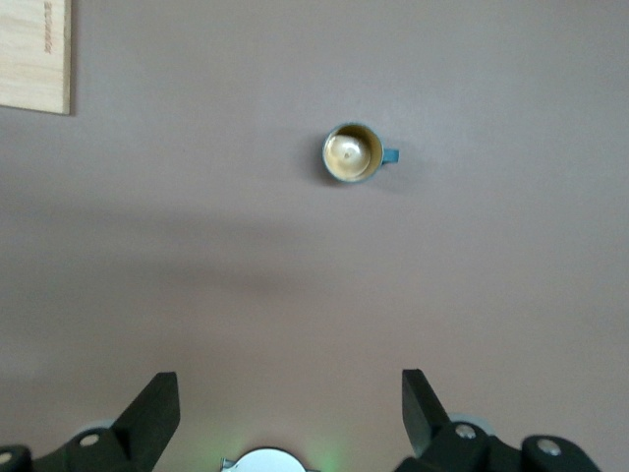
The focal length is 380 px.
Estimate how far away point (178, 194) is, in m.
0.620
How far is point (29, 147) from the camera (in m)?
0.607
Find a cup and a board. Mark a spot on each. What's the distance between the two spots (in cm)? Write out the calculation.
Cup: at (355, 152), depth ≈ 60.5 cm
Board: at (33, 25), depth ≈ 56.1 cm
Gap in the image plane ≈ 51.4 cm
Depth gap = 60.5 - 56.1 = 4.4 cm
Straight-line distance = √(gap in the image plane² + depth gap²) = √(51.4² + 4.4²) = 51.6 cm
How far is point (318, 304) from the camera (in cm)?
65.2
